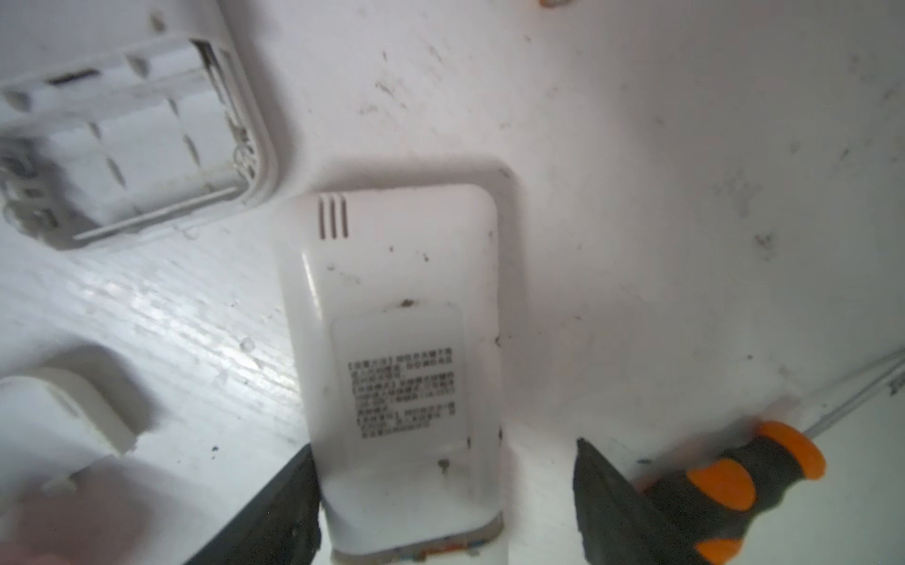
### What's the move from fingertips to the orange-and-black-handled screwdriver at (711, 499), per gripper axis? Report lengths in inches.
Right: 3.6in, down: 1.0in and forward: 0.1in.

